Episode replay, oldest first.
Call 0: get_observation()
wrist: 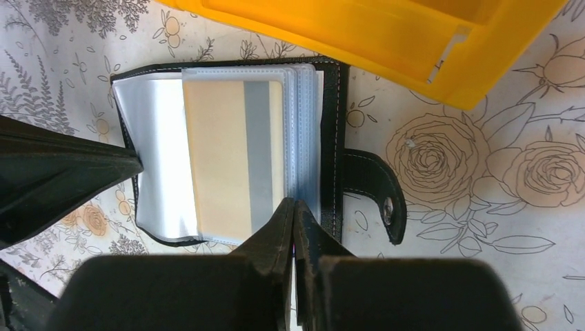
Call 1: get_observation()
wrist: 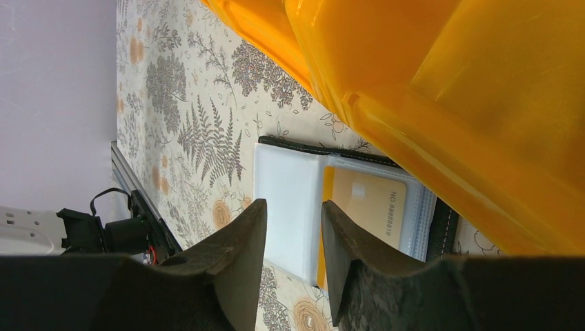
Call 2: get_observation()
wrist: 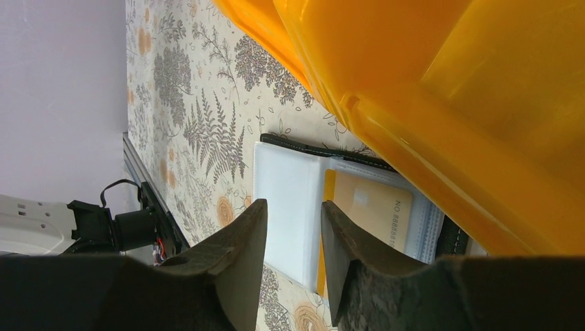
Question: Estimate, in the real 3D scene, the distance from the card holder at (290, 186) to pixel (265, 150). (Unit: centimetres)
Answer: 3.1 centimeters

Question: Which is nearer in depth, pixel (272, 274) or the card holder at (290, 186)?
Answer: the card holder at (290, 186)

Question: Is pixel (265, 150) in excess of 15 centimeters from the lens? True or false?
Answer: true

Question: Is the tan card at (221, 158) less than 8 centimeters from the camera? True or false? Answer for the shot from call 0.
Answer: false

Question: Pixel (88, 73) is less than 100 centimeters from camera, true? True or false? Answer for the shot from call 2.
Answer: true

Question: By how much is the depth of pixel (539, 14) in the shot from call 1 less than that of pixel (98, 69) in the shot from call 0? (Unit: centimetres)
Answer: 8.6 centimeters

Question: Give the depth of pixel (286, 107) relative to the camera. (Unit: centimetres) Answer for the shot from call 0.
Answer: 13.8 centimeters

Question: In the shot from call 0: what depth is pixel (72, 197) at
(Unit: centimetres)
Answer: 18.0 centimeters

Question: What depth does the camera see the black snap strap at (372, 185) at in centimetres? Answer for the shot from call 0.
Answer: 13.9 centimeters

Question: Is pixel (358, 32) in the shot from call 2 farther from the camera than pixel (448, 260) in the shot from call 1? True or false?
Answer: true

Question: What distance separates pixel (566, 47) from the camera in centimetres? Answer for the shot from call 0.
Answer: 10.3 centimeters

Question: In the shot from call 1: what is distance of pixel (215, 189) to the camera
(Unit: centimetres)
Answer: 33.1 centimeters

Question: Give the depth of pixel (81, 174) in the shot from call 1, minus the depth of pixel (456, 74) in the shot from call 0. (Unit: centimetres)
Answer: 61.3 centimeters

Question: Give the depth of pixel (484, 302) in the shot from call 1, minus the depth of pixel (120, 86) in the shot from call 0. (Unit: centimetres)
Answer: -15.1 centimeters

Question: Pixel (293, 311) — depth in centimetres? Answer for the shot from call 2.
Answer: 24.3 centimeters

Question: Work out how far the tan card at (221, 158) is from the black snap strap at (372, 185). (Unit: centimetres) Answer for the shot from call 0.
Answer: 7.9 centimeters

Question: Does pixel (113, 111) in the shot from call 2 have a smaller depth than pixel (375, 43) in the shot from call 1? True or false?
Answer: false

